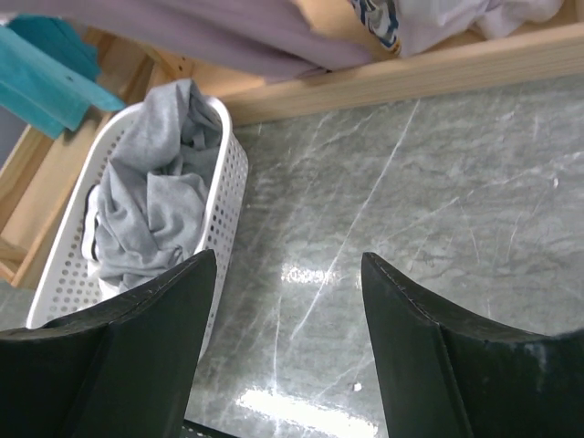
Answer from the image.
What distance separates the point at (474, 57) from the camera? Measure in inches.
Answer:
13.8
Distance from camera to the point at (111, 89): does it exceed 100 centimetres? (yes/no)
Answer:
no
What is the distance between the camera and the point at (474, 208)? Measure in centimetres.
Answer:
34.7
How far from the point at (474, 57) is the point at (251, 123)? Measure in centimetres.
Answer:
28.8
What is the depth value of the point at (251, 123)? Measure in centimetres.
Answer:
50.7
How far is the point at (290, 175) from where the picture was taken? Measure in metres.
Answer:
0.450
